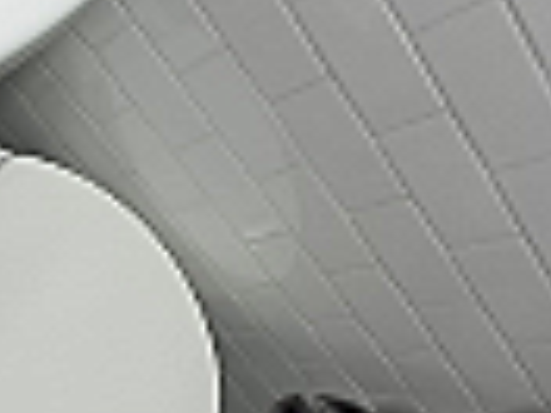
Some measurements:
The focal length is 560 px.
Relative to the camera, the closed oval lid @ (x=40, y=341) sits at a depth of 0.59 m.
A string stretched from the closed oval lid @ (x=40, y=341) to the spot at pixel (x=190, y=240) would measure 0.25 m.
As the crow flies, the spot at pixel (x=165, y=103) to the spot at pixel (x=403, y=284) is 0.35 m.
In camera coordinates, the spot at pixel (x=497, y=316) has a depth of 0.66 m.
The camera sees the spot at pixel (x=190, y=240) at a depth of 0.77 m.
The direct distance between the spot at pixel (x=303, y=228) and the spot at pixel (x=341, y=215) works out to 0.05 m.
